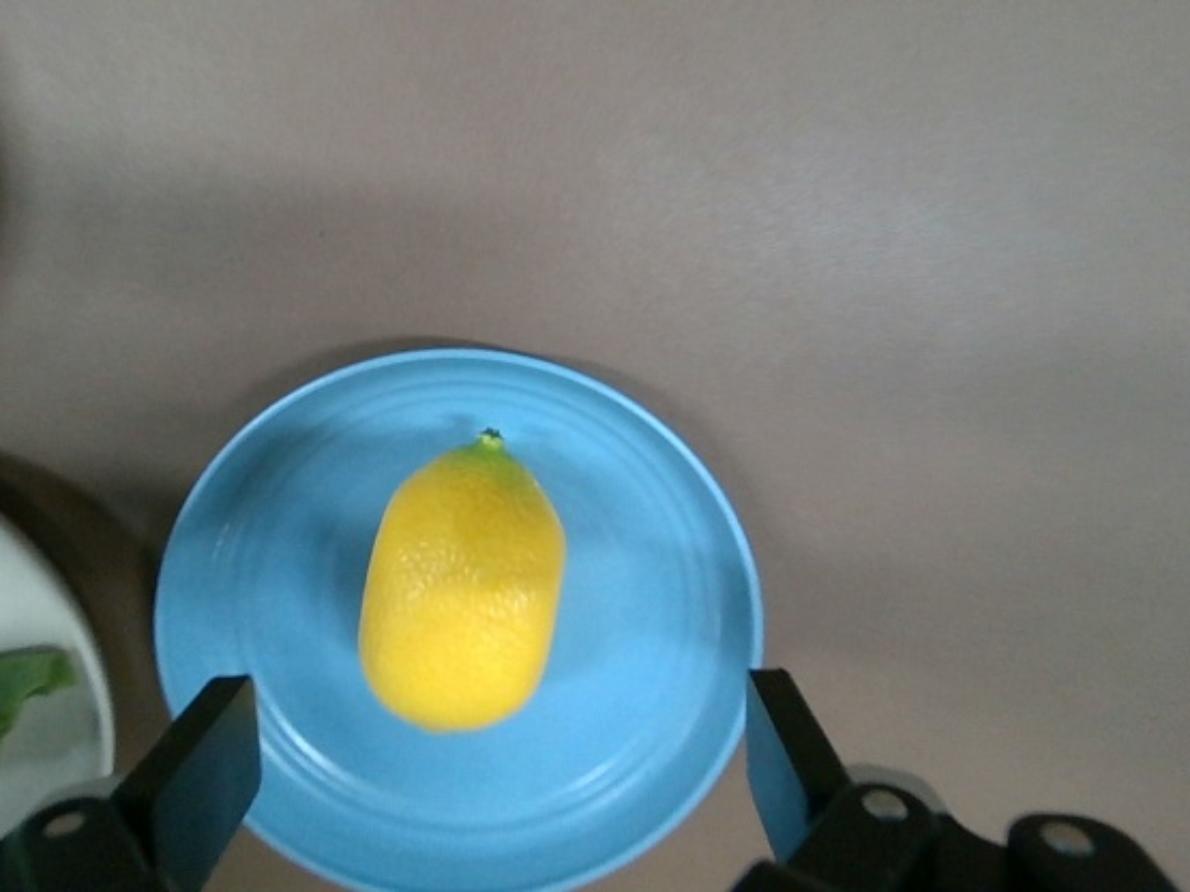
Work out how long the lemon is. Answer in meters. Return JSON.
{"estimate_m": 0.088}
How far should the jaws open to grab the lemon (meters)? Return JSON.
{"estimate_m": 0.054}
depth from camera for the lemon
Answer in meters. Return JSON.
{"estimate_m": 0.226}
